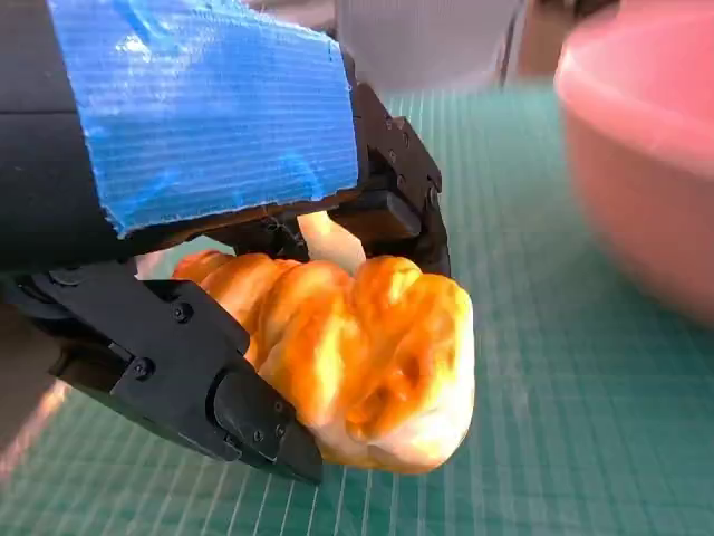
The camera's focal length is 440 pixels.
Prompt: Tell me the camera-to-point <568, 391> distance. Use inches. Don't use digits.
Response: seven inches

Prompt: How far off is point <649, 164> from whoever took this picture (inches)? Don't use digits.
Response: five inches

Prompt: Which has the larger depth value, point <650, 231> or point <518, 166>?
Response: point <518, 166>

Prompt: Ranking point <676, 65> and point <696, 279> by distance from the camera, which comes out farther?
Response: point <676, 65>

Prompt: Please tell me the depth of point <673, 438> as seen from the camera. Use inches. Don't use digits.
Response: six inches

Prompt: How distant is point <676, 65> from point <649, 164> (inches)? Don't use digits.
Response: six inches

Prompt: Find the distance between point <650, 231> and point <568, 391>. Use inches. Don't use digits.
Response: three inches

